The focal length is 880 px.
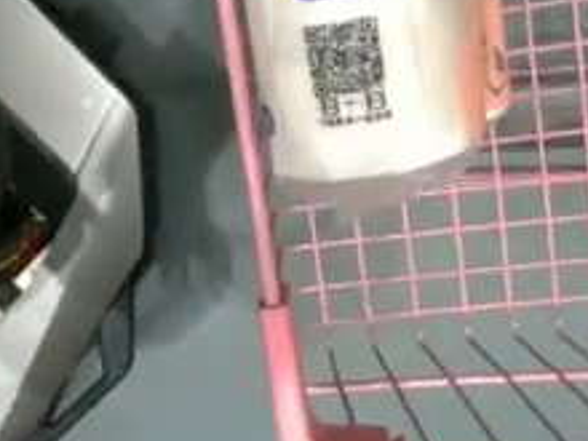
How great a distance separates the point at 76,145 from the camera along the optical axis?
813 mm

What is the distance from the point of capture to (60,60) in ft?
2.598

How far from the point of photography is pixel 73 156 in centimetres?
81.2

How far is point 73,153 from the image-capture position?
81.5cm

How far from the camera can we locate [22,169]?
32.27 inches

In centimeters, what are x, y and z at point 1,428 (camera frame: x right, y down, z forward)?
(-28.8, 20.4, 86.0)

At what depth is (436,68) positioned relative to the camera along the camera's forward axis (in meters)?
0.309

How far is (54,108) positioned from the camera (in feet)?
2.654

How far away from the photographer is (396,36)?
30.2 cm

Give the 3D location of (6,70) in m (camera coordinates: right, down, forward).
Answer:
(-0.268, -0.139, 0.798)

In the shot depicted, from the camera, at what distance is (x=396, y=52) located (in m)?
0.304

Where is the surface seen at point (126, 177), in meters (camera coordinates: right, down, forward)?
(-0.159, -0.040, 0.825)
